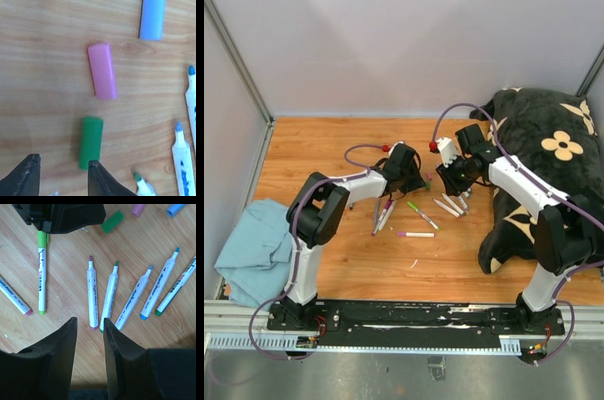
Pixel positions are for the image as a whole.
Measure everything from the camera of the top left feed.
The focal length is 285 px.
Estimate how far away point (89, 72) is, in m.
0.161
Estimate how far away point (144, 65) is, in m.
0.181
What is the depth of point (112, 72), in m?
0.156
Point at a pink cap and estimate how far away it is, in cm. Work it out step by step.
Pixel: (101, 70)
Opposite edges: (98, 43), (106, 99)
Size in pixels = sqrt((106 - 98)^2 + (99 - 43)^2) = 57 px
Real size: about 3.2 cm
Depth = focal length * real size / size in pixels = 285 * 3.2 / 57 = 16.0 cm
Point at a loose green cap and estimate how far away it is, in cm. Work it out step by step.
Pixel: (90, 143)
Opposite edges: (88, 167), (93, 116)
Size in pixels = sqrt((93 - 88)^2 + (167 - 116)^2) = 51 px
Real size: about 3.1 cm
Depth = focal length * real size / size in pixels = 285 * 3.1 / 51 = 17.3 cm
